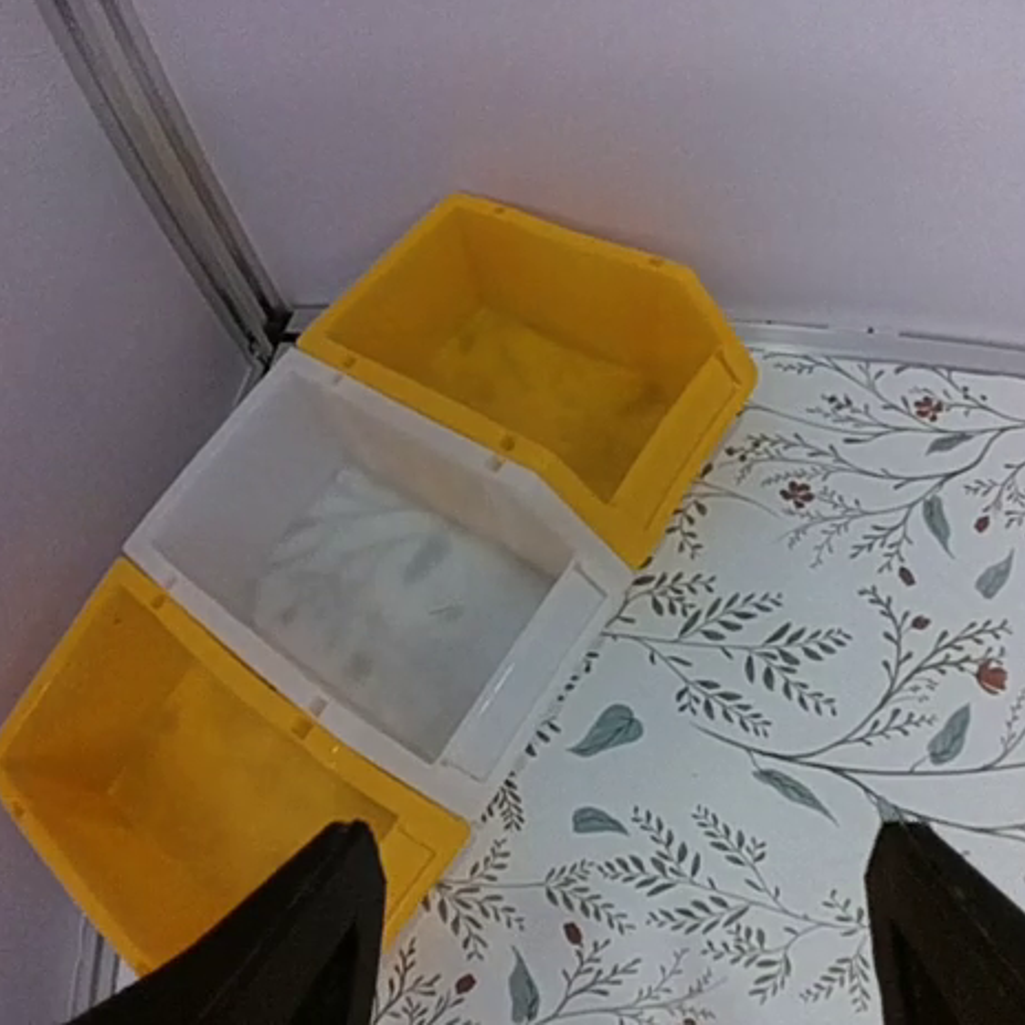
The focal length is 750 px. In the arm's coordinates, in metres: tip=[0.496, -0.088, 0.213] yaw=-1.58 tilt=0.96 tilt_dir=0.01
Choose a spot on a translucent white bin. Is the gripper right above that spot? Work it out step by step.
Translucent white bin: pixel (392, 571)
Going straight down, the gripper lands at: (642, 873)
Offset right in the picture ~ -0.119 m
Offset up in the picture ~ 0.135 m
Picture right, in the arm's axes = (cos(yaw), sin(yaw)) = (cos(-1.58), sin(-1.58)) = (-0.009, -1.000)
Picture up, in the arm's axes = (-sin(yaw), cos(yaw)) = (1.000, -0.009)
Move = offset right * picture right + offset up * picture up = -0.119 * (-0.009, -1.000) + 0.135 * (1.000, -0.009) = (0.136, 0.118) m
New position = tip + move = (0.496, -0.088) + (0.136, 0.118) = (0.632, 0.030) m
Distance to move = sqrt(0.136**2 + 0.118**2) = 0.180 m
Lined up (within 0.02 m)? 0.180 >= 0.02, so no
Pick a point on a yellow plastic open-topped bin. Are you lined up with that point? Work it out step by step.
Yellow plastic open-topped bin: pixel (577, 352)
Going straight down, the gripper lands at: (642, 873)
Offset right in the picture ~ -0.033 m
Offset up in the picture ~ 0.263 m
Picture right, in the arm's axes = (cos(yaw), sin(yaw)) = (cos(-1.58), sin(-1.58)) = (-0.009, -1.000)
Picture up, in the arm's axes = (-sin(yaw), cos(yaw)) = (1.000, -0.009)
Move = offset right * picture right + offset up * picture up = -0.033 * (-0.009, -1.000) + 0.263 * (1.000, -0.009) = (0.263, 0.031) m
New position = tip + move = (0.496, -0.088) + (0.263, 0.031) = (0.759, -0.057) m
Distance to move = sqrt(0.263**2 + 0.031**2) = 0.265 m
Lined up (within 0.02 m)? 0.265 >= 0.02, so no
